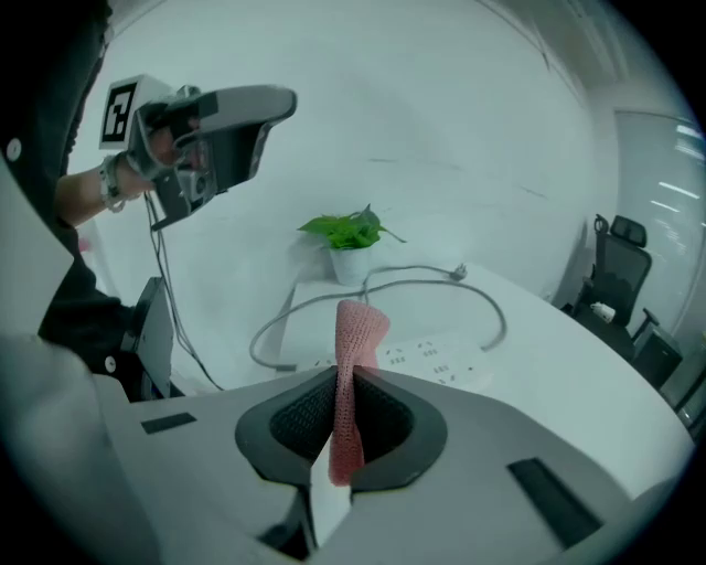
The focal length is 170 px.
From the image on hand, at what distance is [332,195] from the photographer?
401 millimetres

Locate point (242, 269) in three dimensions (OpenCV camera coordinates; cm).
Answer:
(-31.7, -4.4, 43.0)

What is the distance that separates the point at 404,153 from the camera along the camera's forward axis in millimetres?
378

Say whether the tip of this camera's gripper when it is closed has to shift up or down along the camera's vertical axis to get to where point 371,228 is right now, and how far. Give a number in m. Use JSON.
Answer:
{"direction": "up", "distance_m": 0.190}

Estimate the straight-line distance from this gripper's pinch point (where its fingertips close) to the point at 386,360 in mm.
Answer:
94

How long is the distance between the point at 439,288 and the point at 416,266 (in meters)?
0.150

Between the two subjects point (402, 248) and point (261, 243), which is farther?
point (402, 248)

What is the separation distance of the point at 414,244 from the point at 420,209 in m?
0.109

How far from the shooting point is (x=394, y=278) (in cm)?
45.2

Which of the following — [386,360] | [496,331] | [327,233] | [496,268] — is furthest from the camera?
[496,268]

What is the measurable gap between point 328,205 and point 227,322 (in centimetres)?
49.5

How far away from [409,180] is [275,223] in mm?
388

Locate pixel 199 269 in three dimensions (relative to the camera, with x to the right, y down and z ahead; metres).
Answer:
(-0.465, -0.047, 0.401)

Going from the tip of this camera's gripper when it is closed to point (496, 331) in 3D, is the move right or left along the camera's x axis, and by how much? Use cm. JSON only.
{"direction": "right", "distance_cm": 26.1}

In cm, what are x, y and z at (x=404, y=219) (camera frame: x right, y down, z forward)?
(15.2, -19.3, 45.6)

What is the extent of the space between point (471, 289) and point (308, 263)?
438mm

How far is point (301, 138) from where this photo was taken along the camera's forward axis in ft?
1.069

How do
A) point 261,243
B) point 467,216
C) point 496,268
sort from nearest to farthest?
point 261,243 → point 467,216 → point 496,268

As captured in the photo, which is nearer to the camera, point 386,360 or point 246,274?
point 386,360

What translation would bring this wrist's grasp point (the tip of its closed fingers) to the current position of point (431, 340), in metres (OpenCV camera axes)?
(0.111, 0.019, 0.093)

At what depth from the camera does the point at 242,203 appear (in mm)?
364

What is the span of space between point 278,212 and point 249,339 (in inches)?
17.00

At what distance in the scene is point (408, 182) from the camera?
1.359 feet

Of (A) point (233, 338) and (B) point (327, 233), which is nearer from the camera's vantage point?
(B) point (327, 233)

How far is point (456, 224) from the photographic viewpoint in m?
0.490

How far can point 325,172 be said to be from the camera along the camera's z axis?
1.225 feet

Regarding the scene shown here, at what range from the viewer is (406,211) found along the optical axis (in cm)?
44.8
